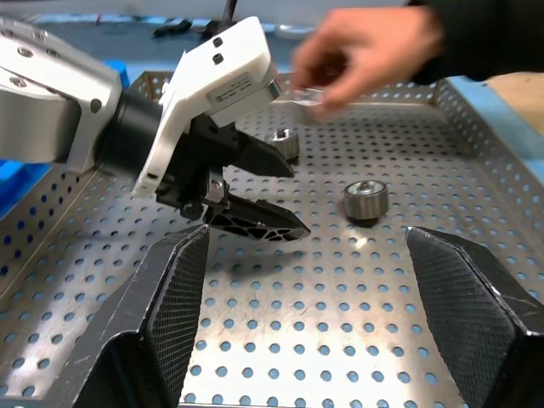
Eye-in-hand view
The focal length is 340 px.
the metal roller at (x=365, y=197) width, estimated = 3 cm
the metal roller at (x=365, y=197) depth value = 26 cm
